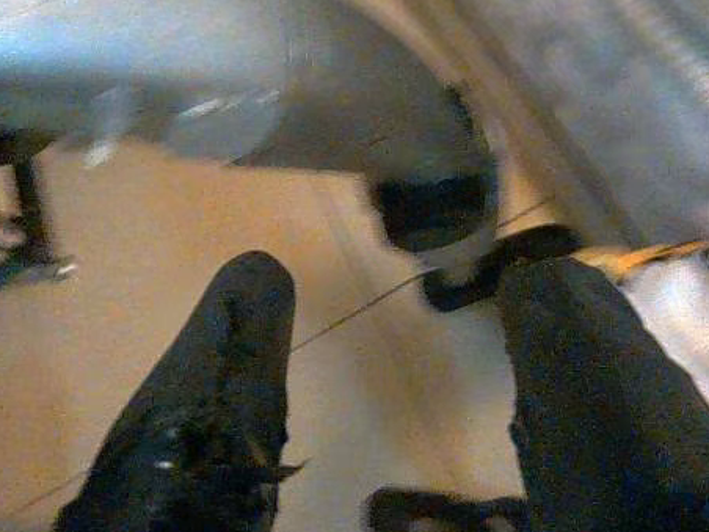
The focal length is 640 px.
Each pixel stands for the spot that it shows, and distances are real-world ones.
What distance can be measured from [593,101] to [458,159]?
8.2 centimetres

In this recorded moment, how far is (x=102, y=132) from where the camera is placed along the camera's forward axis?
24.3 centimetres

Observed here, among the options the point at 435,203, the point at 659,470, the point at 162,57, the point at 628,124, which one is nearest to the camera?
the point at 659,470

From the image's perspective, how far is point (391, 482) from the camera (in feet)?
2.35

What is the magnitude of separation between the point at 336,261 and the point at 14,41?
58.8cm

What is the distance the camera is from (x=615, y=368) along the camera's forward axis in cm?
7.2

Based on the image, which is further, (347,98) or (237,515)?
(347,98)

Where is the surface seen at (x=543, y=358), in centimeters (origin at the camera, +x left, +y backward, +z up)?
(-2.4, -8.3, -1.2)

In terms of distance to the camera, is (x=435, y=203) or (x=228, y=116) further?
(x=435, y=203)

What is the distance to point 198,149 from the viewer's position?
0.27m

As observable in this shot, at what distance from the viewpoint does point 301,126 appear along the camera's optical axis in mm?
274

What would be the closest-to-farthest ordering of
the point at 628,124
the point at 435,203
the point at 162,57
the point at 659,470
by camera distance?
the point at 659,470 → the point at 162,57 → the point at 628,124 → the point at 435,203

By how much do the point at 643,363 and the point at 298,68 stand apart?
0.695 feet

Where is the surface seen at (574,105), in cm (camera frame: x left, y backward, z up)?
(-13.6, -38.8, 9.8)

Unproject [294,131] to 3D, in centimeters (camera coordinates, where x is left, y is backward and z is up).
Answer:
(2.6, -27.3, 5.8)

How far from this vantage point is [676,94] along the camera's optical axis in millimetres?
236

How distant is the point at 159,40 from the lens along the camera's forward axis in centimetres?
22.4

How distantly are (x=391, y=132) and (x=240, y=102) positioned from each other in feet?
0.30

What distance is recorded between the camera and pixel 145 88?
0.765 ft

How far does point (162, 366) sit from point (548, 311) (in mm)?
50

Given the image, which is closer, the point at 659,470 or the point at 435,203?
the point at 659,470

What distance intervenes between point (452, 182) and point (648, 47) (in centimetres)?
16.7

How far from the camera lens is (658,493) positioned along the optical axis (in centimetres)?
6.2
